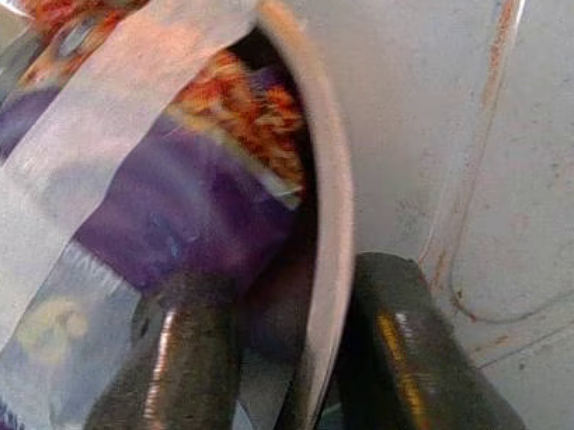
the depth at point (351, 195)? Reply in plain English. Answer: The depth of point (351, 195) is 8.7 centimeters.
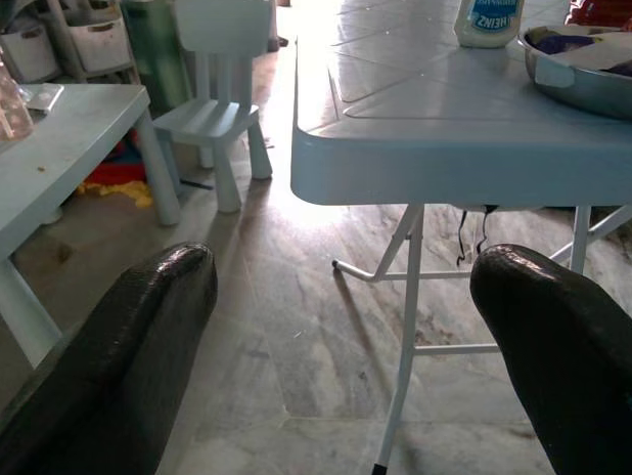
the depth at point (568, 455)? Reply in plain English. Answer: The depth of point (568, 455) is 7.0 centimeters.
